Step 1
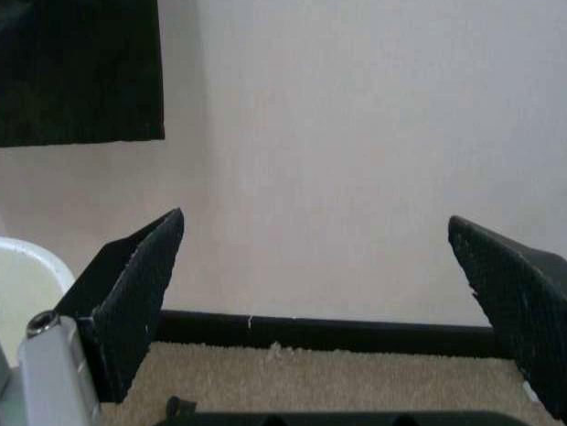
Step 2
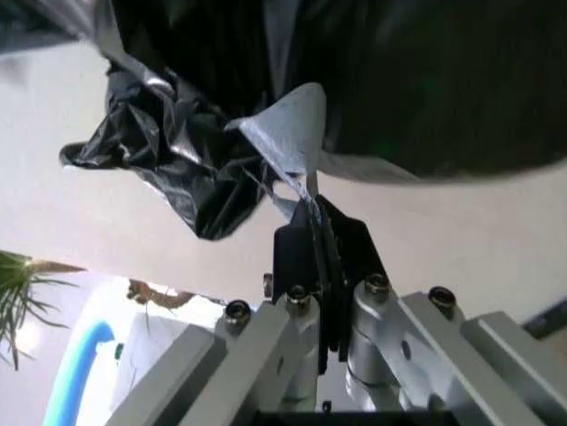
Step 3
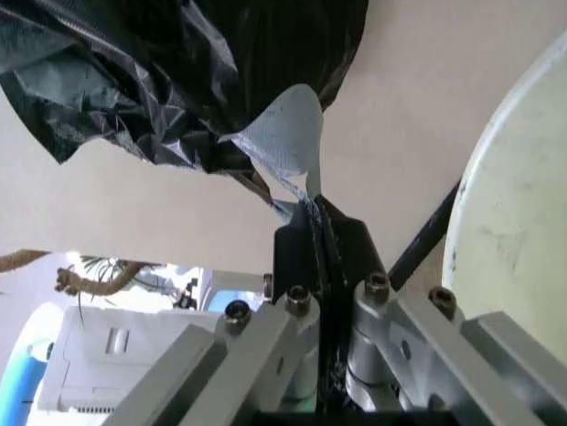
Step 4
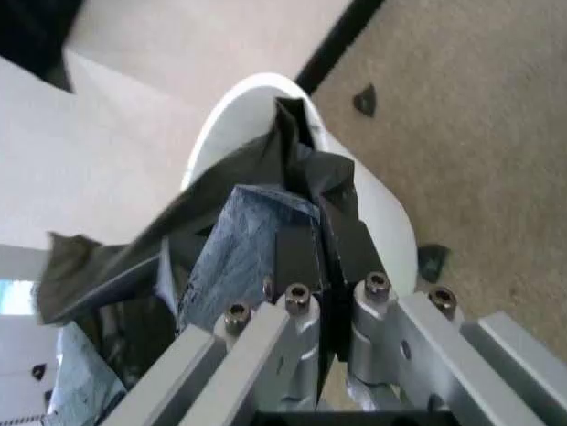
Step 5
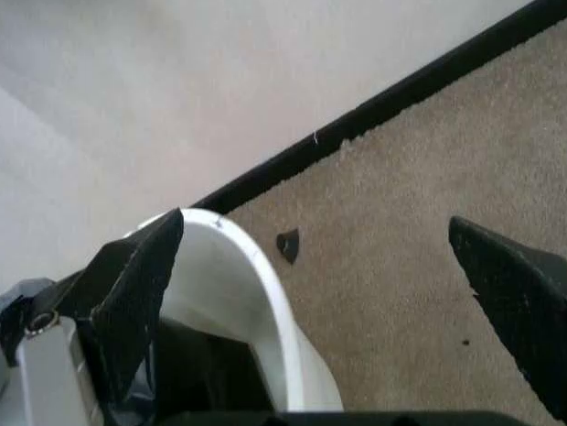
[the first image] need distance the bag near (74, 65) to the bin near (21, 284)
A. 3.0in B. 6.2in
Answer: B
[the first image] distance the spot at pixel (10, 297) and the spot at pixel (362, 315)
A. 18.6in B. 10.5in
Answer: A
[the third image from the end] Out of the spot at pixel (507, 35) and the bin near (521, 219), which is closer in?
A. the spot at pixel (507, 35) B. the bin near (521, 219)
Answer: B
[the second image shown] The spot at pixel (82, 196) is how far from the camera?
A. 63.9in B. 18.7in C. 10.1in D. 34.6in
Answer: B
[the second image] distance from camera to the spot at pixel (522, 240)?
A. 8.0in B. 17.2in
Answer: B
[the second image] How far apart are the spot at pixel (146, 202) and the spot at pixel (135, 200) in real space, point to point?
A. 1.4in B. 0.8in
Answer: B
